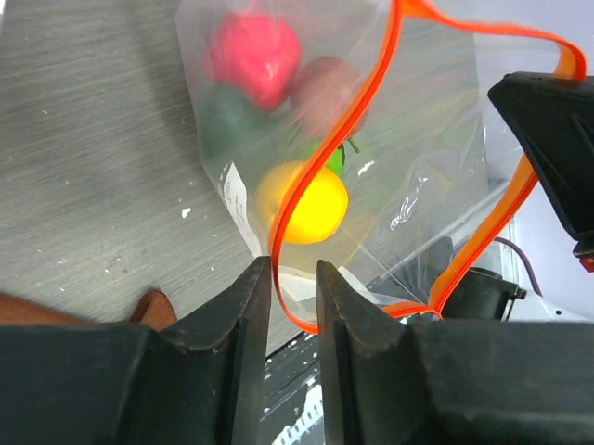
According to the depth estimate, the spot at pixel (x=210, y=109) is 32.2 centimeters from the camera.
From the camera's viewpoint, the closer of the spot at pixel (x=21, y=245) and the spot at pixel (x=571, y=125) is the spot at pixel (x=571, y=125).
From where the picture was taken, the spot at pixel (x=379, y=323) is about 8.2 centimeters away.
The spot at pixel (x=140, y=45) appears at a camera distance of 29.7 centimeters.
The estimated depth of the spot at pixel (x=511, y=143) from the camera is 67.5 centimeters.
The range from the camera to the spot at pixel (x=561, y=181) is 16.4 centimeters.
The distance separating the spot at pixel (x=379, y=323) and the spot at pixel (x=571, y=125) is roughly 13.7 centimeters.
